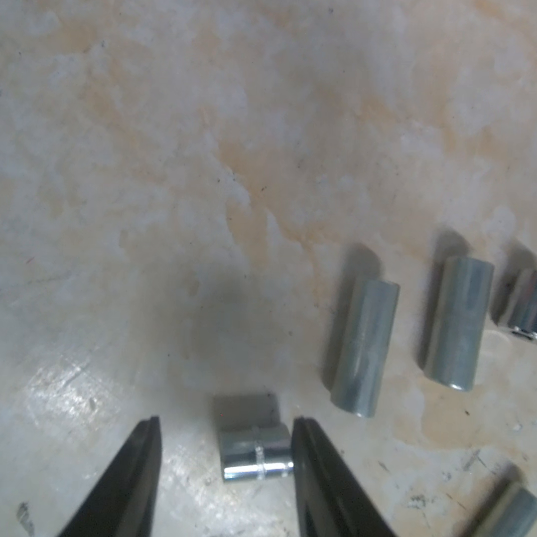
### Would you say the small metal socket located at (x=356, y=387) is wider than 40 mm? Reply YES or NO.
NO

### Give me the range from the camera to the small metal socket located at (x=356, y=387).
12.3 cm or so.

